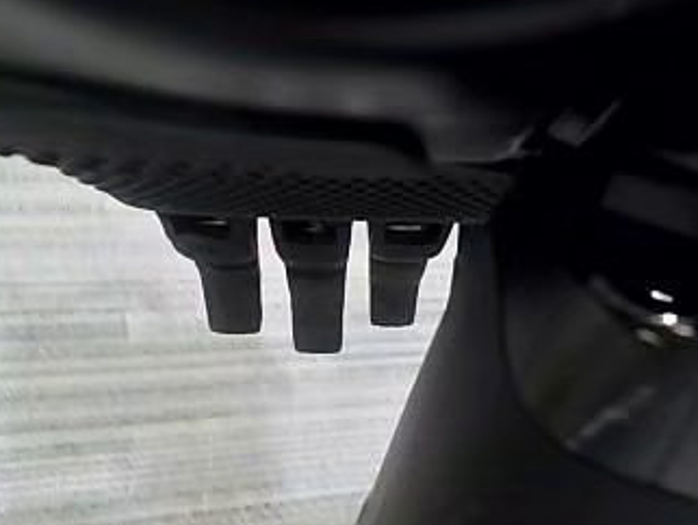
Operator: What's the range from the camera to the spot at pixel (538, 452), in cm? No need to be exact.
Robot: 5 centimeters
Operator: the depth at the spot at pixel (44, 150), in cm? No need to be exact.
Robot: 7 centimeters
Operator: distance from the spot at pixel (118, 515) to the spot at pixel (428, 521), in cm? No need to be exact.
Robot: 54 centimeters
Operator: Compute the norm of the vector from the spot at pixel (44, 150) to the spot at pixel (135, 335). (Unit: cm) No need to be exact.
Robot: 54 centimeters
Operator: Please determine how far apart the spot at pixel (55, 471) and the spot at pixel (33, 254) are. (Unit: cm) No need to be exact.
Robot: 19 centimeters
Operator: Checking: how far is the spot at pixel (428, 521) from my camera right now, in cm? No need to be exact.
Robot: 6 centimeters
